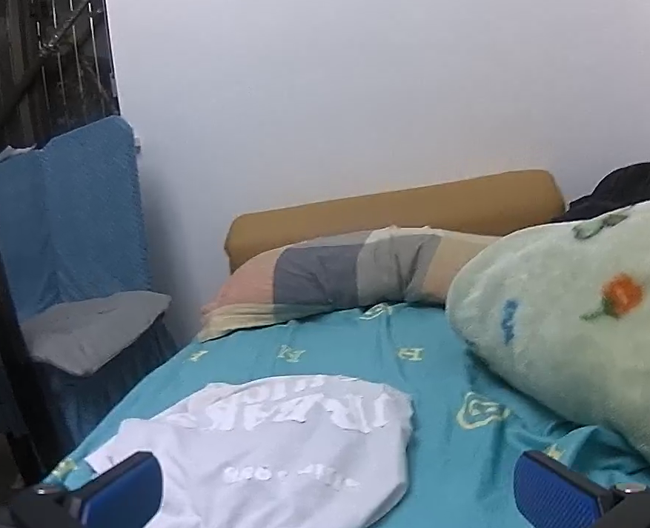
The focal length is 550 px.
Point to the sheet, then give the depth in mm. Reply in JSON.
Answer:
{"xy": [464, 496], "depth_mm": 466}

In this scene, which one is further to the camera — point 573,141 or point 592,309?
point 573,141

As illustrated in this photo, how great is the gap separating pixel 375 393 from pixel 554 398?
195 millimetres

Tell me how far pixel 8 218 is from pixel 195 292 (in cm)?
70.1

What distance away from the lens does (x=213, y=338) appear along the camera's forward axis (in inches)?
41.67

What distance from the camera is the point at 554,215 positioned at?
4.153 feet

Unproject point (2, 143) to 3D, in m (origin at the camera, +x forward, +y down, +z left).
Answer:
(1.854, -0.497, 1.239)

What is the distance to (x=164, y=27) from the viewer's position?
4.945 ft

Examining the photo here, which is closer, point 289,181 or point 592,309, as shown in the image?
point 592,309

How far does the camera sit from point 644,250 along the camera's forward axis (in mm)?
478

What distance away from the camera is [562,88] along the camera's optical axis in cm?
129.1

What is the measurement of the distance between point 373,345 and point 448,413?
10.09 inches

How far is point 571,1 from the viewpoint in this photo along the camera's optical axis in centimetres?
122.4

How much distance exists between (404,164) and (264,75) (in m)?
0.455

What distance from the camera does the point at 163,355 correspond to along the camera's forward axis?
141.0 centimetres

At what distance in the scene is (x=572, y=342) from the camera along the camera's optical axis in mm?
493

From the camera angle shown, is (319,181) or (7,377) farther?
(319,181)

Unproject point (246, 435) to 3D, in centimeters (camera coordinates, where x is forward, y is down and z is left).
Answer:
(54.1, 17.3, 8.1)
